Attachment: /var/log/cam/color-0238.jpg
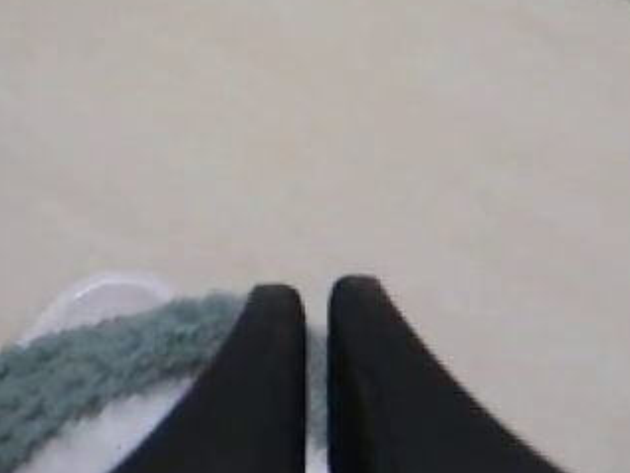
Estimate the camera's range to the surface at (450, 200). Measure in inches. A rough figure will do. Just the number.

18

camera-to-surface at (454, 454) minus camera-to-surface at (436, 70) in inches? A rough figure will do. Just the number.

-16

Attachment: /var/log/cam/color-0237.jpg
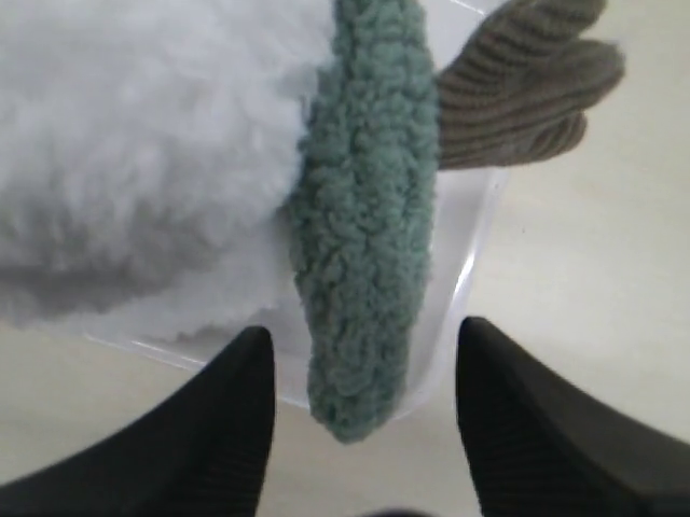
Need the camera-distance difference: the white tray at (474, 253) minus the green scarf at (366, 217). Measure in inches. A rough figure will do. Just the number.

5

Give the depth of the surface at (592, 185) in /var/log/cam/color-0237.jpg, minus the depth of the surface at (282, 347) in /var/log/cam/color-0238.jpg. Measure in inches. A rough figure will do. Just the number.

5

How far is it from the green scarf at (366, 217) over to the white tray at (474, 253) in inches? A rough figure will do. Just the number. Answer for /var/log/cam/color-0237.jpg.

6

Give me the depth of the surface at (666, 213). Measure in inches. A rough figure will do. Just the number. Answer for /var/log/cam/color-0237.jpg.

9

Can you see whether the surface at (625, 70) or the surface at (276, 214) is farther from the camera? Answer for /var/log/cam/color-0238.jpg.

surface at (625, 70)

